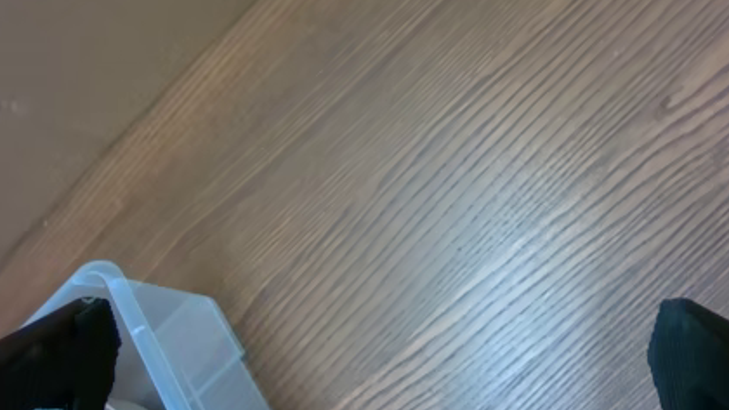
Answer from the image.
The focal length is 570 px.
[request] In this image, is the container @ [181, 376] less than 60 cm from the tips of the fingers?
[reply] yes
